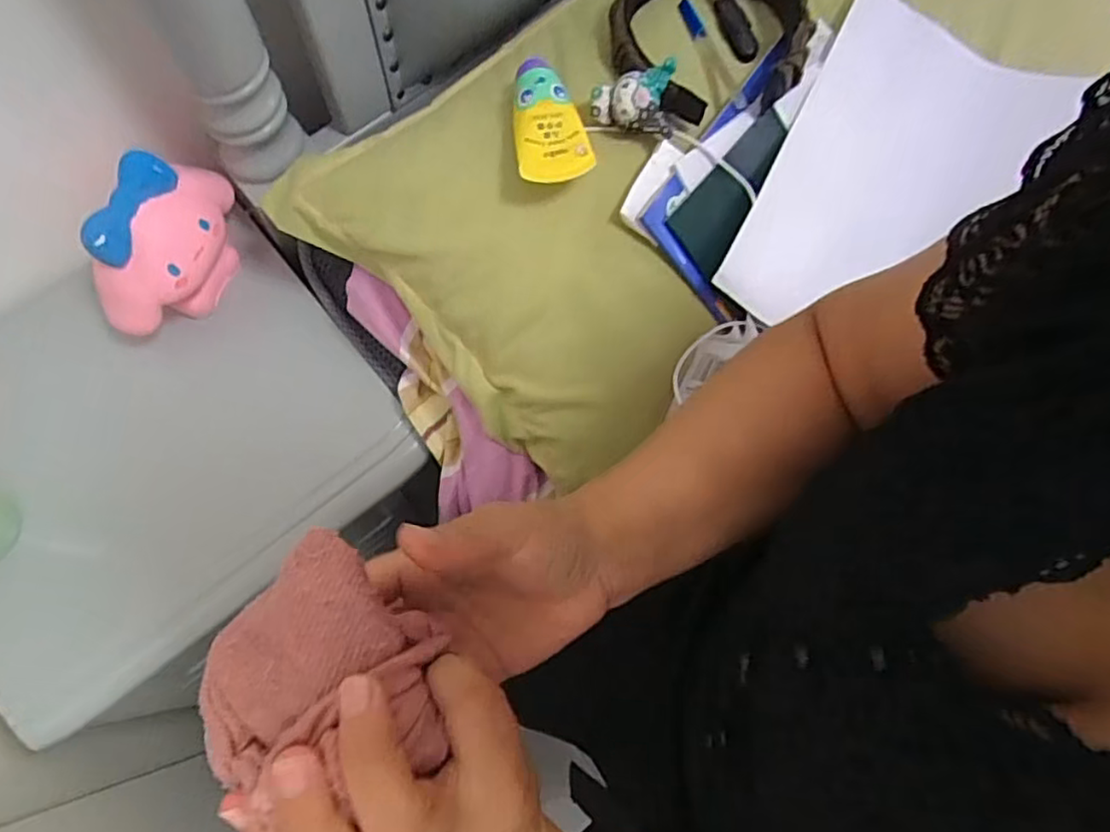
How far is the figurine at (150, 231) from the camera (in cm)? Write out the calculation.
Endpoints: (146, 150), (146, 337)
Actual size ≈ 17.5 cm
Apparent size = 337 - 150 = 187 px
Focal length ≈ 650 px
Depth = focal length * actual size / apparent size = 650 * 17.5 / 187 = 60.8 cm
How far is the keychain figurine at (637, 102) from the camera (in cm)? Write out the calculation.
Endpoints: (591, 95), (665, 95)
Actual size ≈ 5.4 cm
Apparent size = 665 - 591 = 74 px
Depth = focal length * actual size / apparent size = 650 * 5.4 / 74 = 47.4 cm
